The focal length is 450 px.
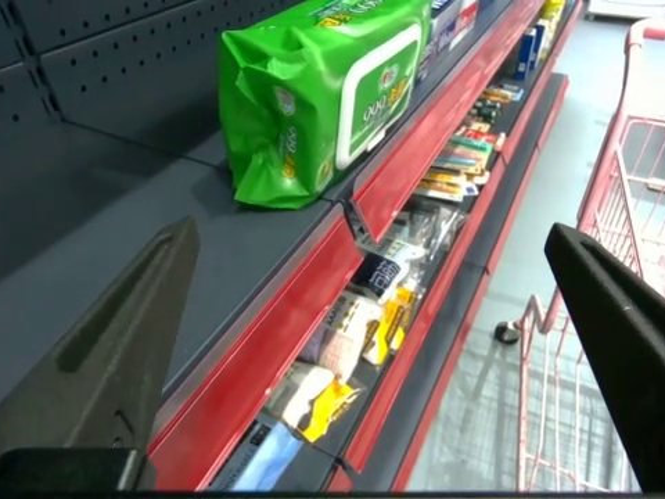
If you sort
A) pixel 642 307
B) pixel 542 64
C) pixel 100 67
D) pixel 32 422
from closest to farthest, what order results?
pixel 32 422
pixel 642 307
pixel 100 67
pixel 542 64

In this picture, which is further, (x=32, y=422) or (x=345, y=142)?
(x=345, y=142)

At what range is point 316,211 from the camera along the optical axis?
0.309m

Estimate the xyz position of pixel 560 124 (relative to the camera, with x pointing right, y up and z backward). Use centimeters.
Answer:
(106.1, 58.1, -213.4)

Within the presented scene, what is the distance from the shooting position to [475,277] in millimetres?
1333

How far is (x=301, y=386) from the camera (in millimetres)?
629

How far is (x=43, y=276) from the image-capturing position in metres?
0.277

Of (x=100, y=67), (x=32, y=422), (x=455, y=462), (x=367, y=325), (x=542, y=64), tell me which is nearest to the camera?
(x=32, y=422)

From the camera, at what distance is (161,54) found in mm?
502

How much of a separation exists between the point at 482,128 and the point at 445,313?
0.498 m

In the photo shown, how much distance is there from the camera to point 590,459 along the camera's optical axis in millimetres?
1078

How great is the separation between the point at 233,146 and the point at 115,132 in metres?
0.160

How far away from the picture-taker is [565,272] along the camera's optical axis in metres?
0.118

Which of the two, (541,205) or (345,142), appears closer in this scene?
(345,142)

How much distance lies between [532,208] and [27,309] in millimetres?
1732

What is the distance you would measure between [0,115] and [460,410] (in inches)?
43.51

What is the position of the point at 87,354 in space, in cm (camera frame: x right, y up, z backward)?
(-4.4, -1.9, -8.5)

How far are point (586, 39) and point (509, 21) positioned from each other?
9.143 feet

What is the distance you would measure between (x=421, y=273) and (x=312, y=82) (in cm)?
56.1

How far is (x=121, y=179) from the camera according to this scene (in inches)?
13.78

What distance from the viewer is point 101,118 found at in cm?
42.4

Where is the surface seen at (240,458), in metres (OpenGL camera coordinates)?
(-0.109, -0.250, -0.556)

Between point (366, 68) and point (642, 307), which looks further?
point (366, 68)
